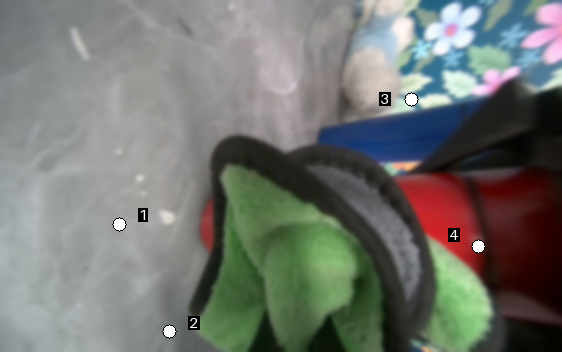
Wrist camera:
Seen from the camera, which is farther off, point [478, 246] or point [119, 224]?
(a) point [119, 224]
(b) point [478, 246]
a
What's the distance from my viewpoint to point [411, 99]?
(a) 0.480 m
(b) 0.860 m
a
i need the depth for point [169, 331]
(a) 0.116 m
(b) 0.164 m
b
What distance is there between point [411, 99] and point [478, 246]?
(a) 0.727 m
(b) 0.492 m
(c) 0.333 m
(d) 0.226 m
b
